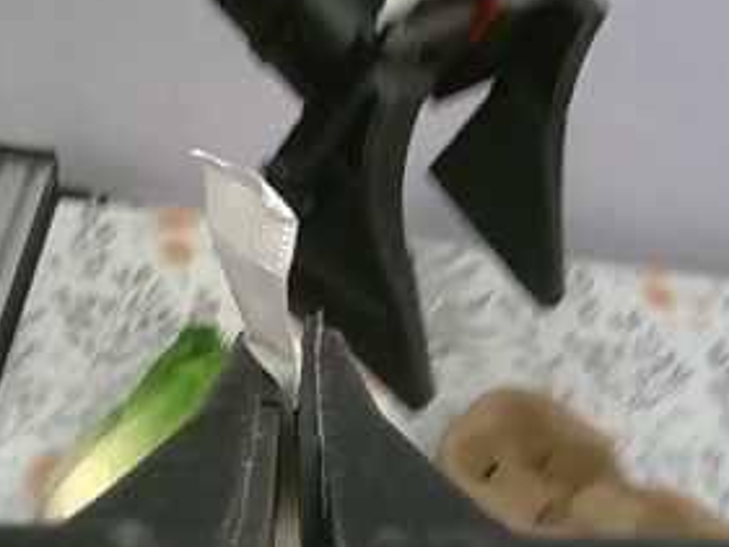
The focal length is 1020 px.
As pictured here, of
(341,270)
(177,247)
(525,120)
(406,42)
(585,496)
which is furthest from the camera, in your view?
(177,247)

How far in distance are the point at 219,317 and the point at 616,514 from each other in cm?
32.6

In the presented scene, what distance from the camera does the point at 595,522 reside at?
64.0 cm

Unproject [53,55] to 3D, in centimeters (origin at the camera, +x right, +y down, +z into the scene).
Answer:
(-25.2, -17.6, 80.2)

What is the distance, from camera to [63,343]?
0.751 m

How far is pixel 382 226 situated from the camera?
12.43 inches

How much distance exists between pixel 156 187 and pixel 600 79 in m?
0.392

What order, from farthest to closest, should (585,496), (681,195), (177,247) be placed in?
(681,195) → (177,247) → (585,496)

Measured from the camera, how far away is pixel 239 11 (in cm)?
35.5

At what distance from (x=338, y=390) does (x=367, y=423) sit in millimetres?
11

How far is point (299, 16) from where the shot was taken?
34.1 centimetres

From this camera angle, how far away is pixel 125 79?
0.819 m

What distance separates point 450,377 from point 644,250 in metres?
0.250

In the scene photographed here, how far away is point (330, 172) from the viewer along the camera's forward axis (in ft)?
1.035

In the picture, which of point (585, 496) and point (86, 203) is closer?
point (585, 496)

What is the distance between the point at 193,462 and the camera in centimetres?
9.3

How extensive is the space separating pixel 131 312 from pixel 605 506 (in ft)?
1.221

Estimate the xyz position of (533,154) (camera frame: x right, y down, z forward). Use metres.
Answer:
(0.064, -0.046, 0.391)

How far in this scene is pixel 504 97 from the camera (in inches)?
15.37

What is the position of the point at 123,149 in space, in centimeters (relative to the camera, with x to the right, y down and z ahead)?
(-21.0, -10.9, 87.3)

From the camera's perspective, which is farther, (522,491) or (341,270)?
(522,491)

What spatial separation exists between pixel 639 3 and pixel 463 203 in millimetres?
421
